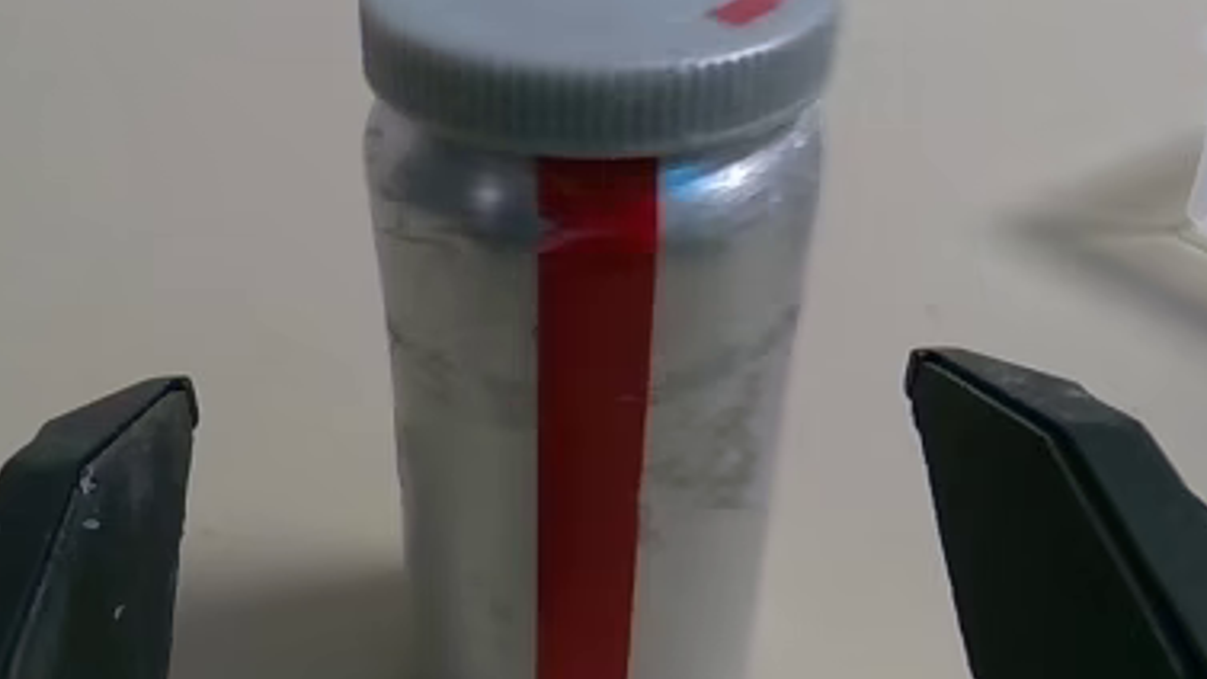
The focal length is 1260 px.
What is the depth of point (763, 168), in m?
0.128
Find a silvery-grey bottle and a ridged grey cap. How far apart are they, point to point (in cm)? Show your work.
Silvery-grey bottle: at (600, 68), depth ≈ 11.7 cm
Ridged grey cap: at (705, 59), depth ≈ 11.8 cm
Gap in the image plane ≈ 1.0 cm
Depth gap = 11.8 - 11.7 = 0.1 cm
Distance = sqrt(gap in the image plane^2 + depth gap^2) = sqrt(1.0^2 + 0.1^2) = 1.0 cm
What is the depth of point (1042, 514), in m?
0.099
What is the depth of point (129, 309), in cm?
30.5
